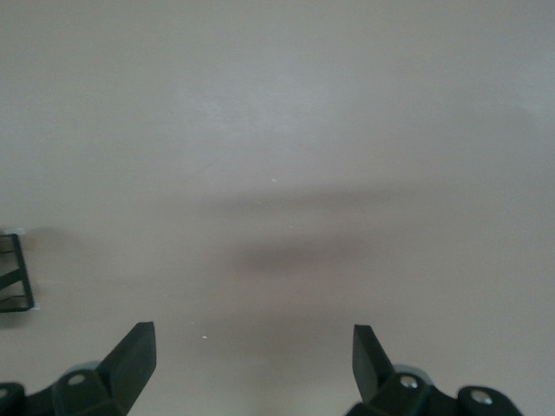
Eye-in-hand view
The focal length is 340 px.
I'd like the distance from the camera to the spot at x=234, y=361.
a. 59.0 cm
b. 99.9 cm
a.

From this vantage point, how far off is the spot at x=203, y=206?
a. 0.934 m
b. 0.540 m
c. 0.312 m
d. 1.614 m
b.

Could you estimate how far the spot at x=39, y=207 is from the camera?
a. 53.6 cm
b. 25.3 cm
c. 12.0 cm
a.

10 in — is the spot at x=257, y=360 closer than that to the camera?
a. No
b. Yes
a.

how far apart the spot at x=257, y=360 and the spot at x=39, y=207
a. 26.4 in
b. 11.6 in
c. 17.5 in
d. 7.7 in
c.

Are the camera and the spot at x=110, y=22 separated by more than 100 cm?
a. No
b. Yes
a.

